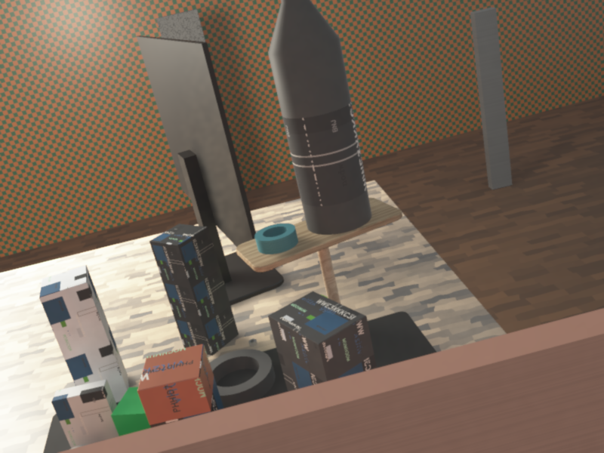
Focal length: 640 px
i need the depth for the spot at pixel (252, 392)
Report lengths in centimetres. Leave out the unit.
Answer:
93.4
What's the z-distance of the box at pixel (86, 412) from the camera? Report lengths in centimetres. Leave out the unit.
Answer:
90.1
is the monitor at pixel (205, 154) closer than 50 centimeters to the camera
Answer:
No.
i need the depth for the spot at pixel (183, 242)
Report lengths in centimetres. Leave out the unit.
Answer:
100.8
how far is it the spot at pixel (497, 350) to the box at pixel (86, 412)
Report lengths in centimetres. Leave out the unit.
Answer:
73.3
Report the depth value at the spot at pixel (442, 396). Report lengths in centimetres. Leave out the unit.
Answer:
31.3
